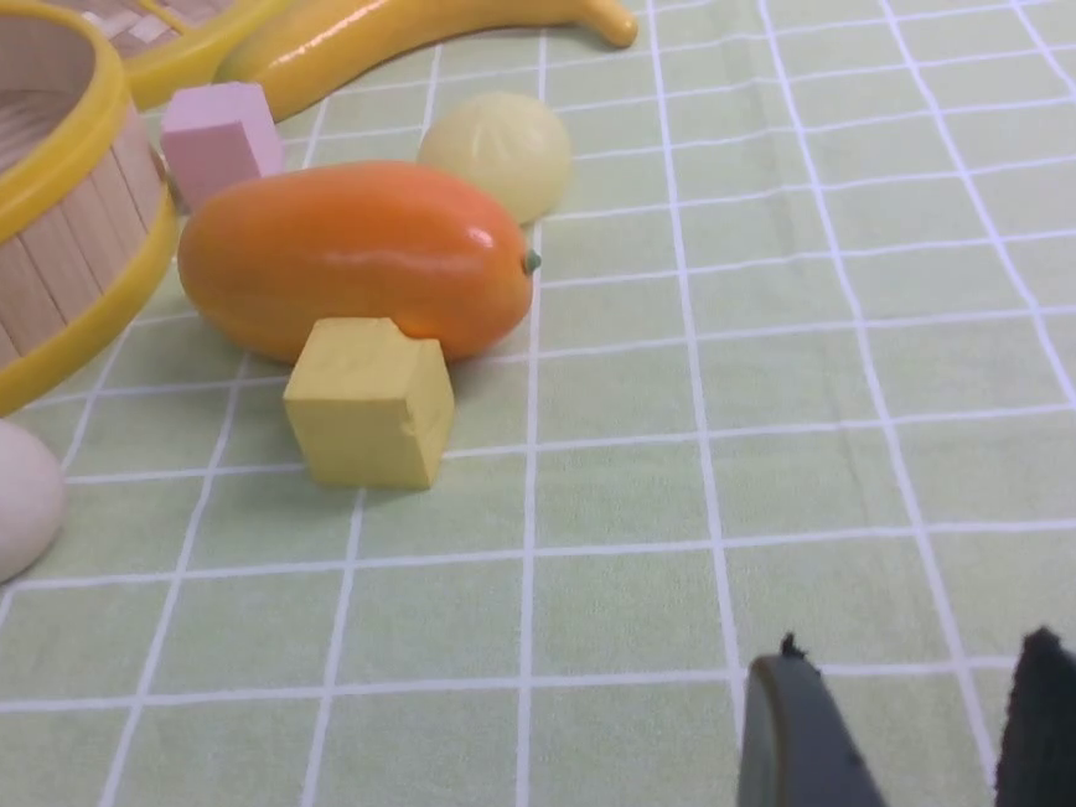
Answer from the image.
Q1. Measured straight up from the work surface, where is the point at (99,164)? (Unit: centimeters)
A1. 5.1 cm

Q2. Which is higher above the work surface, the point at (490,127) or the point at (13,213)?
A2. the point at (13,213)

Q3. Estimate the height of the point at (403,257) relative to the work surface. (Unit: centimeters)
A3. 4.5 cm

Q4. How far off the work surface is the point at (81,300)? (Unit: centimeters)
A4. 1.9 cm

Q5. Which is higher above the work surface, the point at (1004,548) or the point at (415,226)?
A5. the point at (415,226)

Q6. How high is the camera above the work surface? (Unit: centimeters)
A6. 21.7 cm

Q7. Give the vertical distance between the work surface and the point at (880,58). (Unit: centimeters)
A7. 0.0 cm

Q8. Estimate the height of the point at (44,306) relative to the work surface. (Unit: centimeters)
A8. 2.6 cm

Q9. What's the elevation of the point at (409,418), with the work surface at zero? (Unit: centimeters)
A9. 2.6 cm

